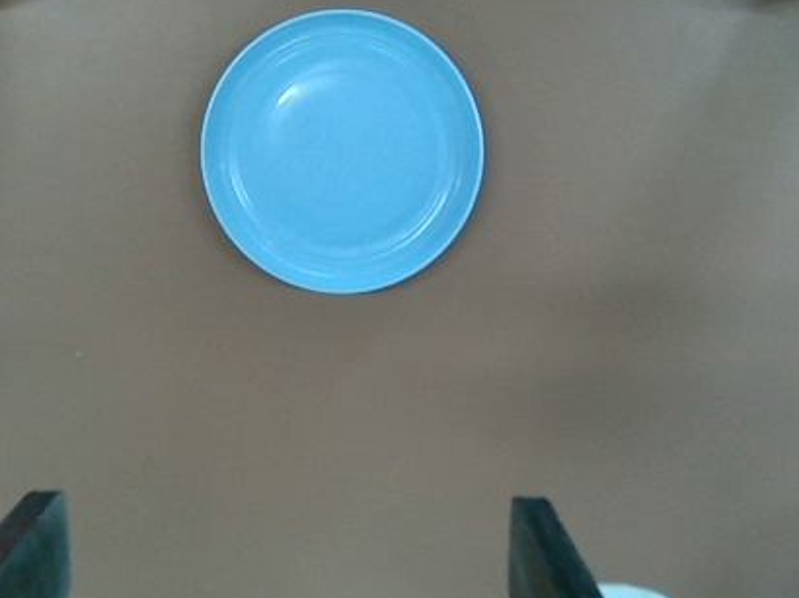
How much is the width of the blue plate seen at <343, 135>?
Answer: 19.9 cm.
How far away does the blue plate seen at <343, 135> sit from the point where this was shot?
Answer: 54.7 cm.
